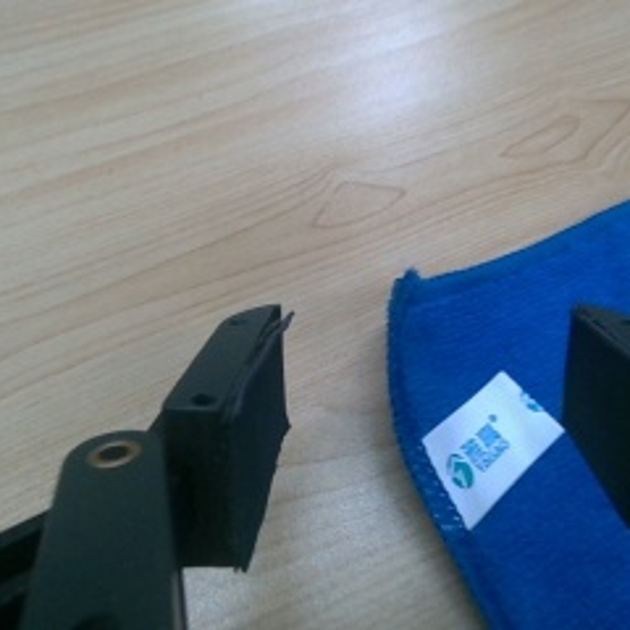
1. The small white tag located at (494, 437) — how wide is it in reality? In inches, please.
0.8 inches
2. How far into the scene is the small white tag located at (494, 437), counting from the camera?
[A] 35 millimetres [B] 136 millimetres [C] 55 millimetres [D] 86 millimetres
B
